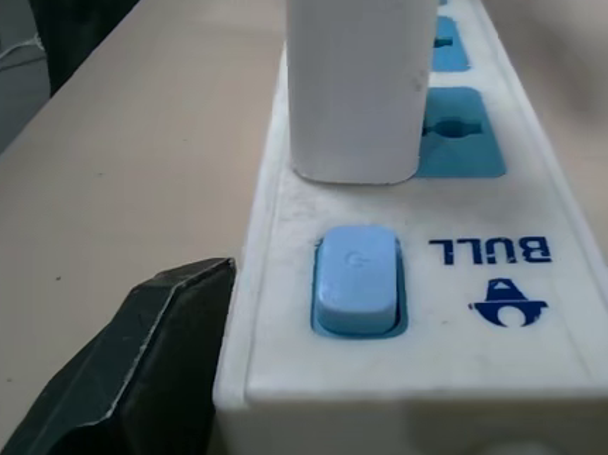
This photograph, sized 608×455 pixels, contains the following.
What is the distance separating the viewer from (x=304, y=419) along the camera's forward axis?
67 mm

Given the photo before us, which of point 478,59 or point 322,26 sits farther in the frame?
point 478,59

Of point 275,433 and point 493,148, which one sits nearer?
point 275,433

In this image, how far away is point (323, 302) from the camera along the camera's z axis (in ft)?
0.23

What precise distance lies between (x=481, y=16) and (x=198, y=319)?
117 mm

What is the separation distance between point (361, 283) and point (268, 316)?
13mm

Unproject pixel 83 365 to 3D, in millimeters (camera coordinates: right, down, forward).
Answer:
(-25, 16, 67)

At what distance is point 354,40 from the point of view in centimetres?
7.9

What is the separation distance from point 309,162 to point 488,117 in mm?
40

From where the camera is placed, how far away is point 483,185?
3.56 inches

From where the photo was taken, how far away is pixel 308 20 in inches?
3.08

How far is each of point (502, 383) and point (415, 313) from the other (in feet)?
0.05

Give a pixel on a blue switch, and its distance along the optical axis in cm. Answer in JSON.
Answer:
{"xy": [360, 283], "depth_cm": 7.3}

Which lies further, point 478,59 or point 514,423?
point 478,59

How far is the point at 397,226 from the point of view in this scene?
8.5cm

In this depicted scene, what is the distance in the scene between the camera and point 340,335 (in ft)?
0.23

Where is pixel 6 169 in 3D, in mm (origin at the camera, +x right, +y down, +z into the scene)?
(-81, -16, 159)

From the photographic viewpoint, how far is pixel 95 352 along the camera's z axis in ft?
0.22
